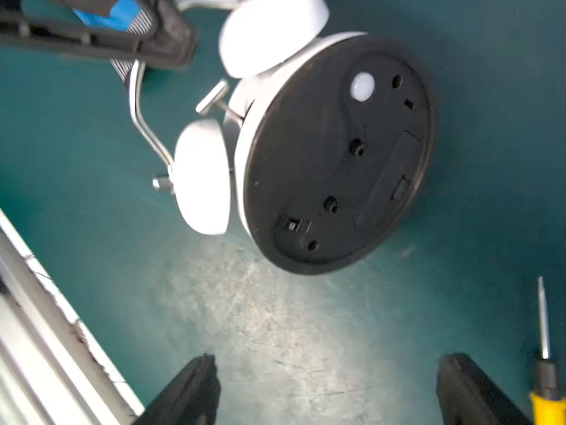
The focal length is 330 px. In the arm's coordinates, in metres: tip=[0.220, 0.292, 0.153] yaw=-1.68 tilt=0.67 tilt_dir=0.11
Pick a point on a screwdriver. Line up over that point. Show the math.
Screwdriver: at (550, 418)
Going straight down, the gripper lands at: (357, 311)
Error right in the image ~ 0.113 m
Error up in the image ~ -0.051 m
Image right, in the arm's axes = (cos(yaw), sin(yaw)) = (cos(-1.68), sin(-1.68)) = (-0.109, -0.994)
Image up, in the arm's axes = (-sin(yaw), cos(yaw)) = (0.994, -0.109)
Move = error right * image right + error up * image up = 0.113 * (-0.109, -0.994) + (-0.051) * (0.994, -0.109) = (-0.063, -0.107) m
New position = tip + move = (0.220, 0.292) + (-0.063, -0.107) = (0.157, 0.185) m
Length of the move = sqrt((-0.063)**2 + (-0.107)**2) = 0.124 m
Lined up already (within 0.02 m)? 0.124 >= 0.02, so no
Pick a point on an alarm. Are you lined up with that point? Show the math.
Alarm: at (335, 157)
Going straight down, the gripper lands at: (357, 311)
Error right in the image ~ -0.004 m
Error up in the image ~ 0.079 m
Image right, in the arm's axes = (cos(yaw), sin(yaw)) = (cos(-1.68), sin(-1.68)) = (-0.109, -0.994)
Image up, in the arm's axes = (-sin(yaw), cos(yaw)) = (0.994, -0.109)
Move = error right * image right + error up * image up = -0.004 * (-0.109, -0.994) + 0.079 * (0.994, -0.109) = (0.079, -0.005) m
New position = tip + move = (0.220, 0.292) + (0.079, -0.005) = (0.299, 0.287) m
Length of the move = sqrt(0.079**2 + (-0.005)**2) = 0.079 m
Lined up (within 0.02 m)? 0.079 >= 0.02, so no
